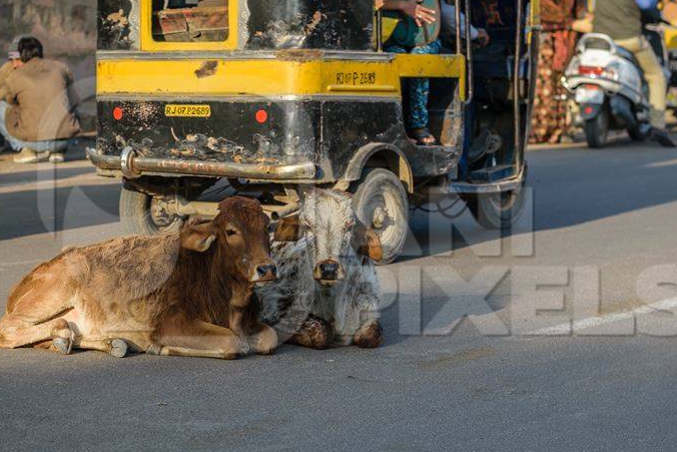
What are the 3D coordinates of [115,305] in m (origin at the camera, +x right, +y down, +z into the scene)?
(-1.02, 0.36, 6.45)

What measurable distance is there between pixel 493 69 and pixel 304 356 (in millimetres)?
4995

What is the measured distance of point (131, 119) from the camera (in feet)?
30.6

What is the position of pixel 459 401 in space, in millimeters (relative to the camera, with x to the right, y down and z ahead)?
(522, 758, 6076)

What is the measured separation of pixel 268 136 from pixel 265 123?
0.08 meters

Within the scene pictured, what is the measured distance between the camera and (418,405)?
5977 mm

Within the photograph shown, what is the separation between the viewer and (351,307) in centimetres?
692

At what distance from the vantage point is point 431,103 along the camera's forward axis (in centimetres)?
996

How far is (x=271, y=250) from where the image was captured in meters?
6.71

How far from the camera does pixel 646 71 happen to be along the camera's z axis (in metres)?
17.1

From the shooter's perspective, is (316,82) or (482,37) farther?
(482,37)

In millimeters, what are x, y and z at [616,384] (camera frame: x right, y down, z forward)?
(1274, 725, 6428)

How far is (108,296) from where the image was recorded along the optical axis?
6.43m

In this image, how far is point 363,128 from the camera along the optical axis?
905 cm

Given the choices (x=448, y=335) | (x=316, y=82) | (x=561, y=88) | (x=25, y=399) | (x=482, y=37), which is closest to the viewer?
(x=25, y=399)

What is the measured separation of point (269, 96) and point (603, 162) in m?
7.82

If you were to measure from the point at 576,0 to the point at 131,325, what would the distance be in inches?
483

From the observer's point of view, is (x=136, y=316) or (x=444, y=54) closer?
(x=136, y=316)

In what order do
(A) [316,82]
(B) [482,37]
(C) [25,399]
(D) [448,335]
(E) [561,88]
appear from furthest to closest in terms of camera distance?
(E) [561,88] > (B) [482,37] > (A) [316,82] > (D) [448,335] > (C) [25,399]

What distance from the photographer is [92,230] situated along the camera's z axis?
1073 centimetres

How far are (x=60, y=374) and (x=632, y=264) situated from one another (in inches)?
183

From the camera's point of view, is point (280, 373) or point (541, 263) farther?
point (541, 263)

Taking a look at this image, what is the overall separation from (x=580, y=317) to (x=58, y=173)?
7165mm
